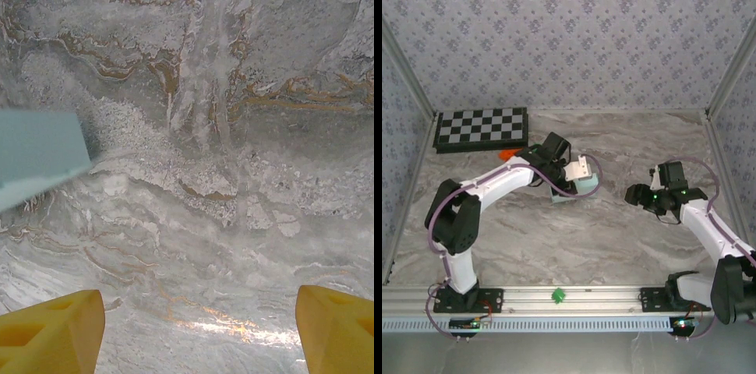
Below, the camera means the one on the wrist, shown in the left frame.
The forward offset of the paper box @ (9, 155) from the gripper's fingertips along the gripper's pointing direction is 8 centimeters.
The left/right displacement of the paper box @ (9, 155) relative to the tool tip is 10 centimeters to the left.
